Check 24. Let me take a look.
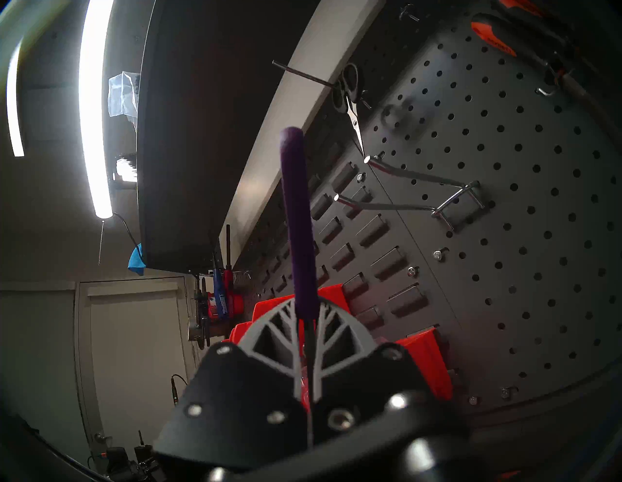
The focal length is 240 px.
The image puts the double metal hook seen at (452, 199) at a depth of 0.22 m.
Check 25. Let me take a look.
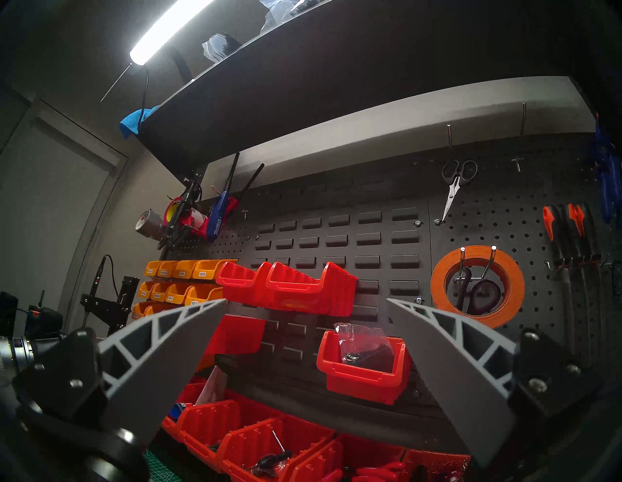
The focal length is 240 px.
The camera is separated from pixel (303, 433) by 0.37 m.
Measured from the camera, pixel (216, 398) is 0.45 m away.
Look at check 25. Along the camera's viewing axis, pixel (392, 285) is 0.43 m out.
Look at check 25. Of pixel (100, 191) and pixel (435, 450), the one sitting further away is pixel (100, 191).
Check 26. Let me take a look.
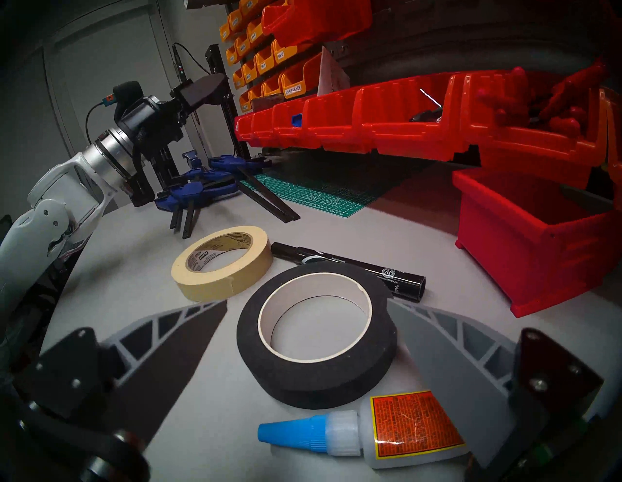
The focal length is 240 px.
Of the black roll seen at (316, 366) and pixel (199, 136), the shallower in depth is the black roll seen at (316, 366).
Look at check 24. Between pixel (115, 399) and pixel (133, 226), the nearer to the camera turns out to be pixel (115, 399).
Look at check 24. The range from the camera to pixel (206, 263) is 1.14 m.
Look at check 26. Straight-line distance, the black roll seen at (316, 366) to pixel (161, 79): 2.52 m.
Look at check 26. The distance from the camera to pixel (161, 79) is 1.77 m.
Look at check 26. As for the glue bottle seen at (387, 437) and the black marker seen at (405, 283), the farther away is the black marker.
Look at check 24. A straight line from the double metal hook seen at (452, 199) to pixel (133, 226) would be 3.04 m long.
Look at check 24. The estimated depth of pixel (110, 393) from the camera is 1.62 m.
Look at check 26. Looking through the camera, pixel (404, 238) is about 0.26 m away.
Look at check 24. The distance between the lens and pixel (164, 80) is 0.43 m.
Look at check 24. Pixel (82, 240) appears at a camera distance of 2.17 m.
